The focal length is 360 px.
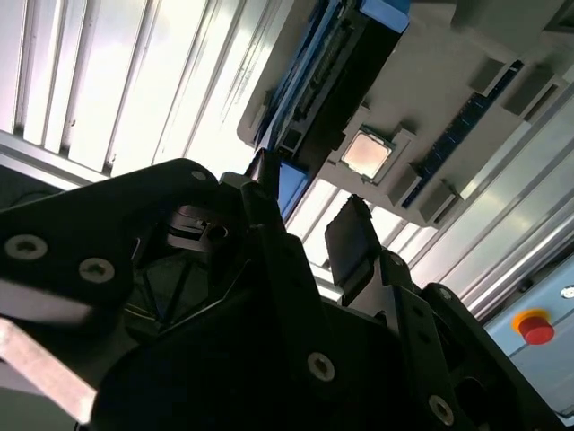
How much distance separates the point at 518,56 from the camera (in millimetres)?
140

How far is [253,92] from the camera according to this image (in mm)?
289

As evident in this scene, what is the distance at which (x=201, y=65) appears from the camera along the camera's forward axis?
28.5cm

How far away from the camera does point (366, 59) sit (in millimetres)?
134

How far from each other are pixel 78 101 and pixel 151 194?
0.274 metres

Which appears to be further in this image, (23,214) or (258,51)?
(258,51)

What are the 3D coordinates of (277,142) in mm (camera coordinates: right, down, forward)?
(-3, -31, 155)

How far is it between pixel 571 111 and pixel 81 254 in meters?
0.371

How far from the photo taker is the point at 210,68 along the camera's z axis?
28.6 cm

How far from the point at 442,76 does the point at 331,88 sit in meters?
0.179

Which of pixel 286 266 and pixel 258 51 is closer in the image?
pixel 286 266

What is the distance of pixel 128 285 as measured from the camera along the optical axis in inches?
2.60

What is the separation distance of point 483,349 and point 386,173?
0.751 ft

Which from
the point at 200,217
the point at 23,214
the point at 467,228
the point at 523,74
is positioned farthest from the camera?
the point at 467,228

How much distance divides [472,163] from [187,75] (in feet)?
0.838

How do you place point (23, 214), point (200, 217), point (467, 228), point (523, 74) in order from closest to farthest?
1. point (23, 214)
2. point (200, 217)
3. point (523, 74)
4. point (467, 228)

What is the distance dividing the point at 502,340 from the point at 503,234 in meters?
0.127

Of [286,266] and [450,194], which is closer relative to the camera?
[286,266]

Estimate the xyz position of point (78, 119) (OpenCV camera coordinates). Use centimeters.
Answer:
(-18.3, -8.3, 31.2)

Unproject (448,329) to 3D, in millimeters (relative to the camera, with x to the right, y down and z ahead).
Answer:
(48, 34, 103)

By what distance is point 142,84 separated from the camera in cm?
29.5

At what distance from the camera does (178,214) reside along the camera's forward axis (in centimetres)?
10.0

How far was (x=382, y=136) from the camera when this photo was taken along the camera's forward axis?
0.986ft
